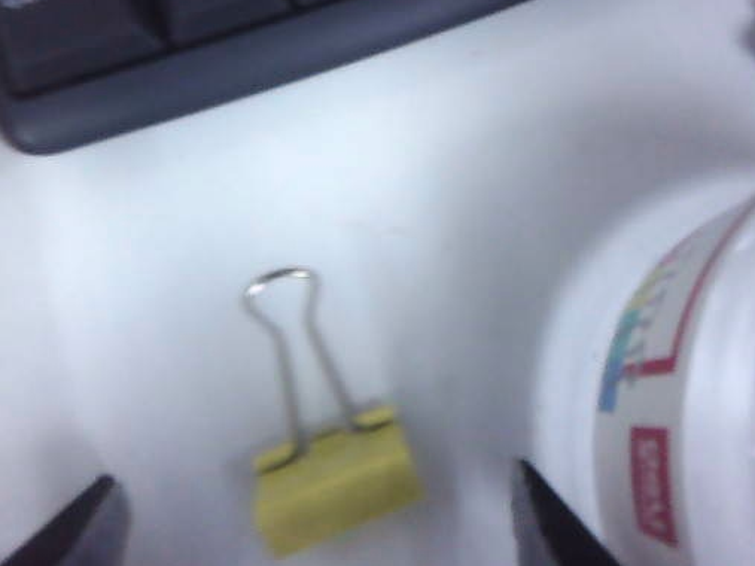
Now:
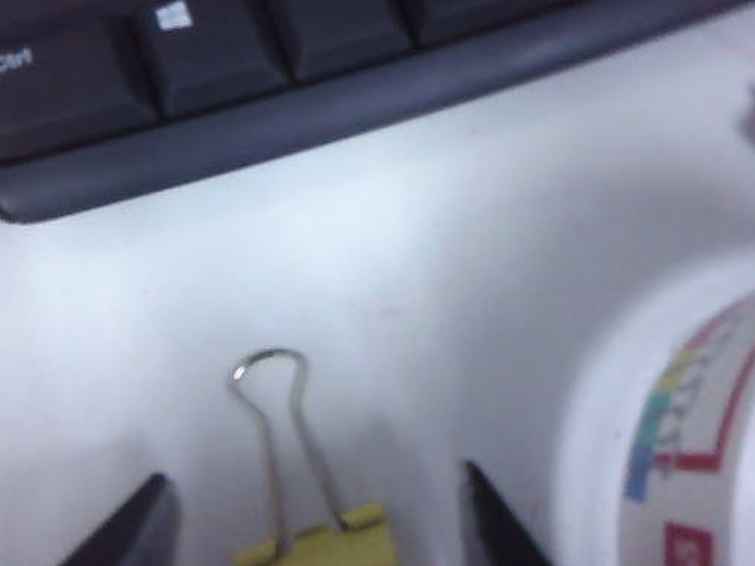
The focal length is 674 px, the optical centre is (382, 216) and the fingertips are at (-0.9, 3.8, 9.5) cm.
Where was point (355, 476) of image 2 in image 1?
[365, 382]
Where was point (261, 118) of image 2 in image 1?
[265, 44]
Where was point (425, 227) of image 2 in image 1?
[428, 151]
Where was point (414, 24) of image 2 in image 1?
out of view
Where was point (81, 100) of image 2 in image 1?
[91, 32]
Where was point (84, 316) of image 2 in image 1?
[101, 242]
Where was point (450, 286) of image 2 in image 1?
[451, 208]
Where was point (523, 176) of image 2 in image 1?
[525, 98]
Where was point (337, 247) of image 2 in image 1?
[343, 173]
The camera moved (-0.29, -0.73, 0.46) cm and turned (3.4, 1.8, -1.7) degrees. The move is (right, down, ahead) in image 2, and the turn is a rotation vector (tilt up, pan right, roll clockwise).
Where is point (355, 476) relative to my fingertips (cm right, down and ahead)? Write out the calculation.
Match in image 1: (365, 382)
Lens distortion: small
Without the rotation = (365, 382) rotated by (-3.4, -1.8, 1.7) degrees = (338, 424)
Disparity in y = 424 - 476 = -52 px
Pixels from centre = 424 - 216 = 208 px
Depth = (focal length * move down - pixels from centre * move ahead) / disparity = (674 * (-0.73) - 208 * 0.46) / (-52) = (-492.02 - 95.68) / (-52) = -587.7 / (-52) = 11.3 cm
Right of the camera = (x - centre x) * depth / focal length = (355 - 382) * 11.3 / 674 = -0.5 cm
Down from the camera = (y - centre y) * depth / focal length = (476 - 216) * 11.3 / 674 = 4.4 cm
From the fingertips = (right, down, depth) - fingertips = (-0.5, 4.4, 11.3) - (-0.9, 3.8, 9.5) = (0.4, 0.6, 1.8) cm
Between the fingers? maybe
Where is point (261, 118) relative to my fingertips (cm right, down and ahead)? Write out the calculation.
Match in image 1: (265, 44)
Lens distortion: small
Without the rotation = (265, 44) rotated by (-3.4, -1.8, 1.7) degrees = (249, 81)
Disparity in y = 81 - 118 = -37 px
Pixels from centre = 81 - 216 = -135 px
Depth = (focal length * move down - pixels from centre * move ahead) / disparity = (674 * (-0.73) - (-135) * 0.46) / (-37) = (-492.02 - (-62.1)) / (-37) = -429.92 / (-37) = 11.6 cm
Right of the camera = (x - centre x) * depth / focal length = (261 - 382) * 11.6 / 674 = -2.1 cm
Down from the camera = (y - centre y) * depth / focal length = (118 - 216) * 11.6 / 674 = -1.7 cm
From the fingertips = (right, down, depth) - fingertips = (-2.1, -1.7, 11.6) - (-0.9, 3.8, 9.5) = (-1.2, -5.5, 2.1) cm
Between the fingers? no
